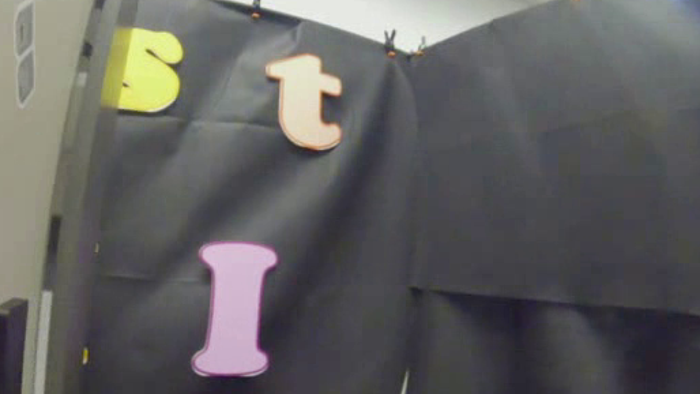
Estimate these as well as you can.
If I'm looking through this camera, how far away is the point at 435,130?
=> The distance from the camera to the point at 435,130 is 106.7 centimeters.
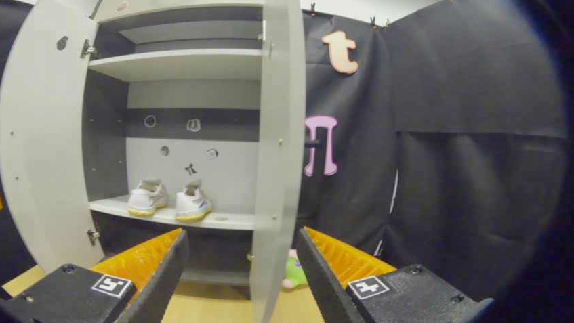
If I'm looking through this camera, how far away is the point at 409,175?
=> The distance from the camera to the point at 409,175 is 97.6 centimeters.
